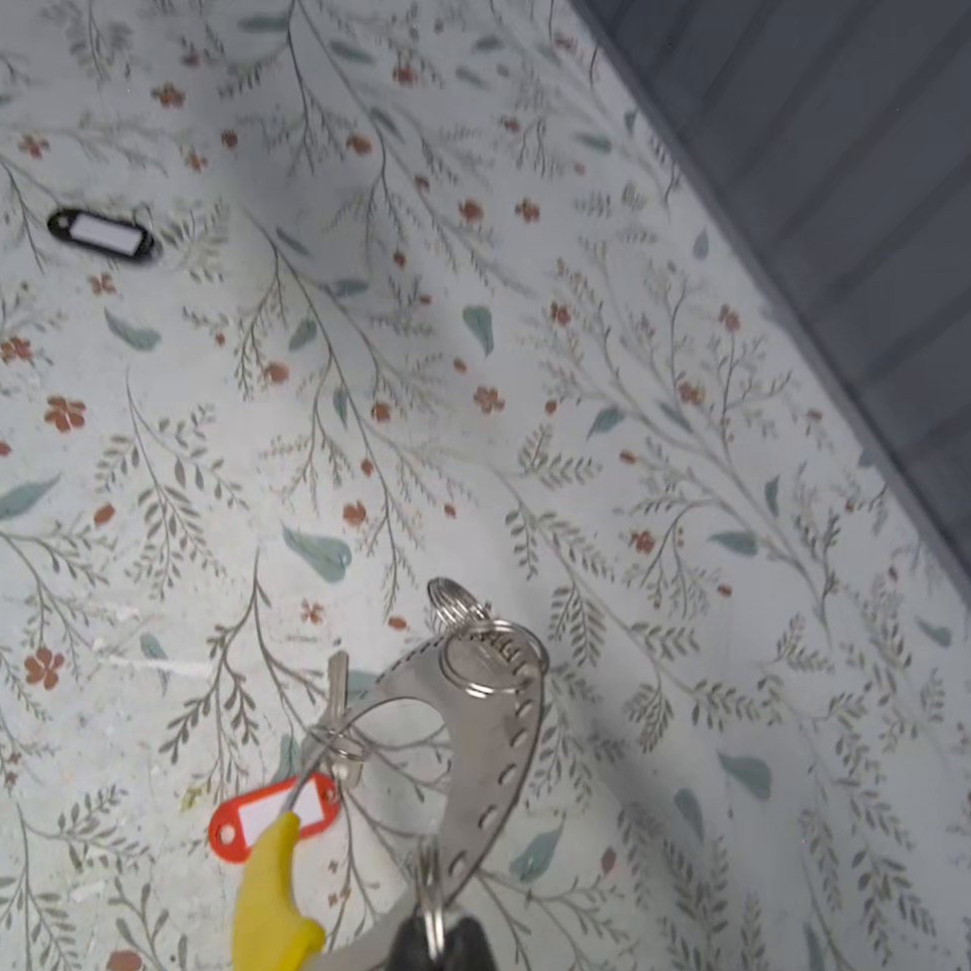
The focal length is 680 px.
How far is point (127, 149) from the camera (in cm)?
34.9
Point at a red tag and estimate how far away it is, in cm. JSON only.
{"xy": [227, 834], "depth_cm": 25.0}
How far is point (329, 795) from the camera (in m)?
0.265
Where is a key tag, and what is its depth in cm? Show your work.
Pixel: (112, 237)
Edges: (47, 220), (153, 248)
Size in pixels = sqrt((153 - 47)**2 + (248 - 220)**2) = 110 px
Real size ~ 4.9 cm
Distance = focal length * real size / size in pixels = 680 * 4.9 / 110 = 30.3 cm
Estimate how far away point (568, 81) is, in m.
0.484
